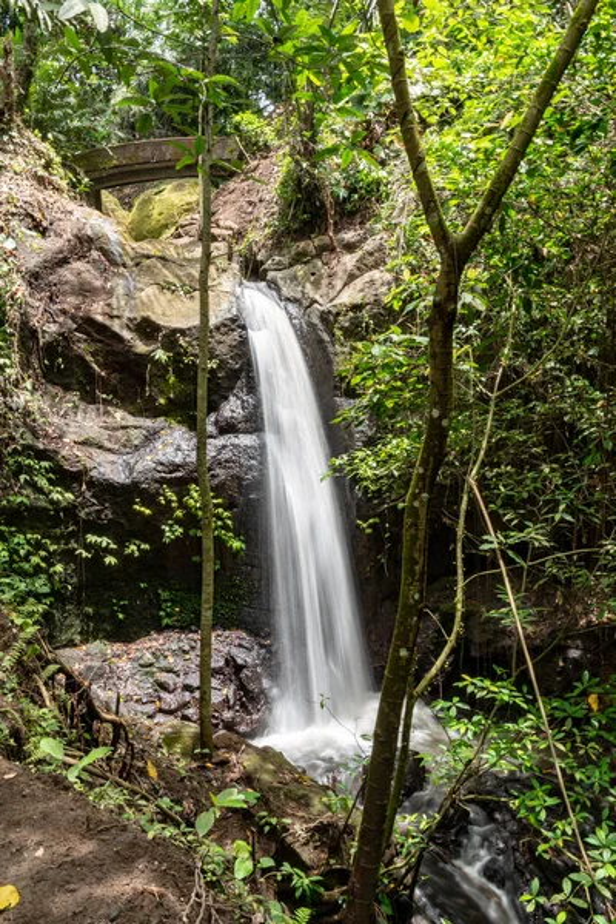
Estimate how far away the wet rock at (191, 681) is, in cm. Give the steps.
Edge pixels: (191, 664), (191, 694)
True span ≈ 32.2 cm
Apparent span = 694 − 664 = 30 px
Focal length ≈ 610 px
Distance from the camera = focal length × true span ÷ apparent span = 610 × 32.2 ÷ 30 = 654.7 cm
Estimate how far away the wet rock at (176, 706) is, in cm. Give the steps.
Edge pixels: (158, 709), (191, 699)
True span ≈ 36.0 cm
Apparent span = √((191 − 158)² + (709 − 699)²) = 34 px
Distance from the camera = focal length × true span ÷ apparent span = 610 × 36.0 ÷ 34 = 645.9 cm
